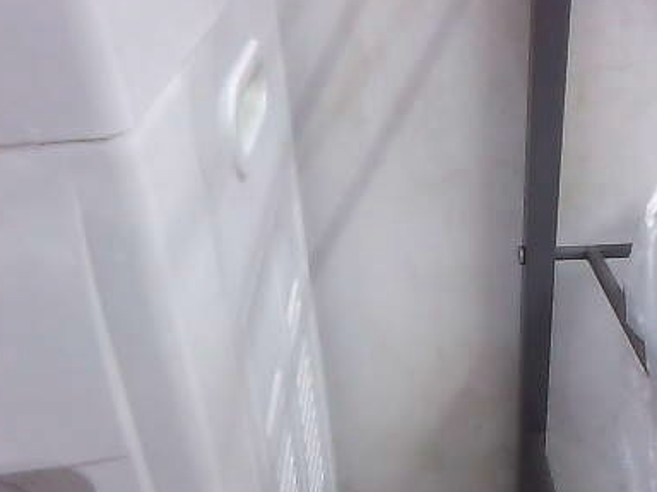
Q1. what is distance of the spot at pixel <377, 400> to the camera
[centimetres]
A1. 62

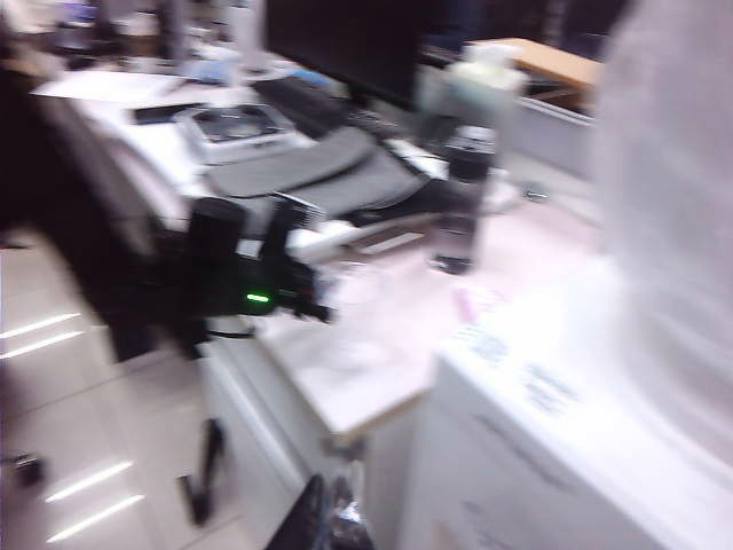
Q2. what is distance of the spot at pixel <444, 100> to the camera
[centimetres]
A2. 103

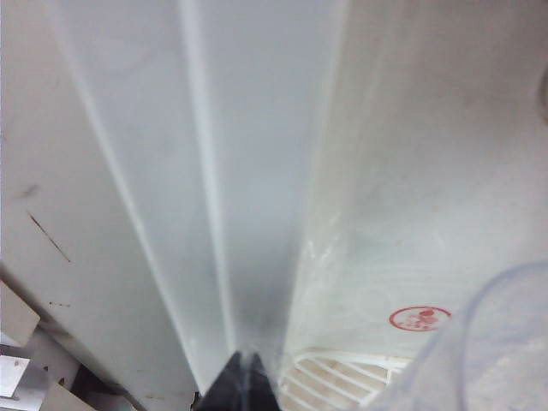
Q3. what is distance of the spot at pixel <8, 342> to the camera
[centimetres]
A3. 22

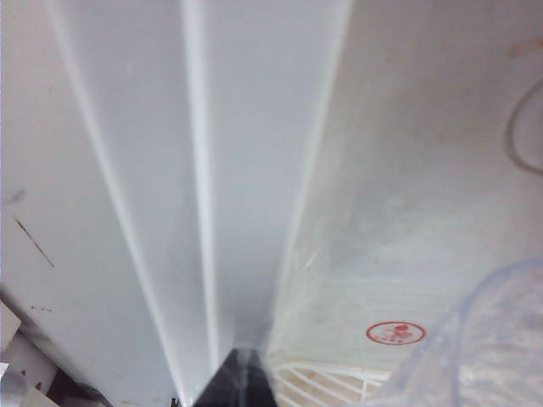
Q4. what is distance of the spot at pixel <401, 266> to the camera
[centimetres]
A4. 13

